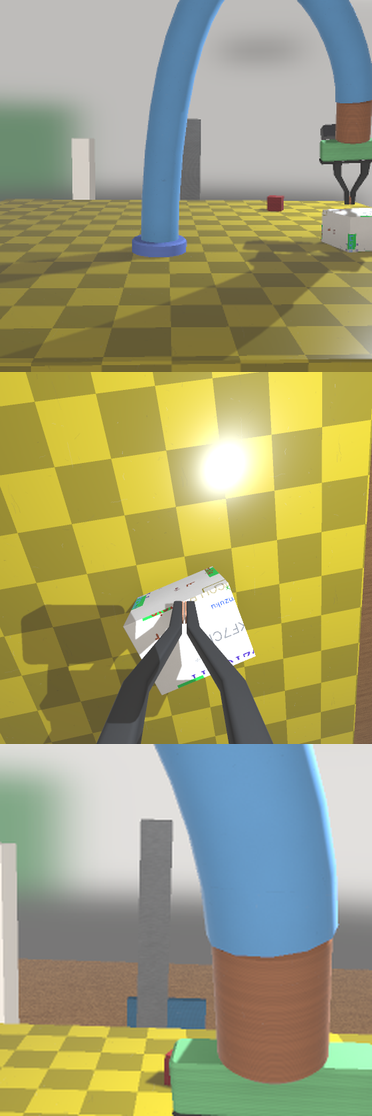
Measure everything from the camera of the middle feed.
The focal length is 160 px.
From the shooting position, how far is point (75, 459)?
0.539ft

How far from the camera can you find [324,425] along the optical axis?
0.578 feet

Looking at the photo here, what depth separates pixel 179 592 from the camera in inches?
6.38

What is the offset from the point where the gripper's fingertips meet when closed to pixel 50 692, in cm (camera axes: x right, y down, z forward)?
(-17.7, 13.9, 8.3)

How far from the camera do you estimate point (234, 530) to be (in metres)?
0.191

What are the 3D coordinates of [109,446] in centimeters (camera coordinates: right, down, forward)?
(-7.8, -11.3, 16.4)

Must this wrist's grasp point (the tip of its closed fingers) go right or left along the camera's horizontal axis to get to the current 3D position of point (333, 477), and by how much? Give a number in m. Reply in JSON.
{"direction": "right", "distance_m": 0.172}

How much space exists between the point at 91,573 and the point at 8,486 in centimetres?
11.7

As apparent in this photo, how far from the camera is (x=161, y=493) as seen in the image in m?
0.177

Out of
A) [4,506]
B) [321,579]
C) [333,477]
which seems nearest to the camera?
[4,506]

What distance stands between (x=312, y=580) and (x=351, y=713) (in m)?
0.252

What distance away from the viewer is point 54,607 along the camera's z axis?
192mm

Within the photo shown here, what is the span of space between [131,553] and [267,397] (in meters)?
0.218

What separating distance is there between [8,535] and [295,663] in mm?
396

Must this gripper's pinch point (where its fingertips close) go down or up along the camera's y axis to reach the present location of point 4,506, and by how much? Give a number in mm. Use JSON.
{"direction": "up", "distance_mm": 91}

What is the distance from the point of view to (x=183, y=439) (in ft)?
0.552

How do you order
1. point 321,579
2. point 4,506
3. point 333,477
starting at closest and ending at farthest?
point 4,506 → point 333,477 → point 321,579

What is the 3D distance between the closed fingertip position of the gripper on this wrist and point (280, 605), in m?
0.154

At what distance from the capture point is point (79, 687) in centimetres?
21.5

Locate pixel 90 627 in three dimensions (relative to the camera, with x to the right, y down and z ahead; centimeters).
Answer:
(-11.8, 8.5, 20.0)

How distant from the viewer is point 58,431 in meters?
0.159

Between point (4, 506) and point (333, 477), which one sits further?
point (333, 477)

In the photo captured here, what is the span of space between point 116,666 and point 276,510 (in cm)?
28.0

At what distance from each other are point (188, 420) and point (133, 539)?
13.6 cm

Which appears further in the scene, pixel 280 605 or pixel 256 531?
pixel 280 605

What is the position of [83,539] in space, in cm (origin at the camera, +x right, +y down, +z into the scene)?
(-11.4, -2.1, 18.0)

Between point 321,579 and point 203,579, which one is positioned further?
point 321,579
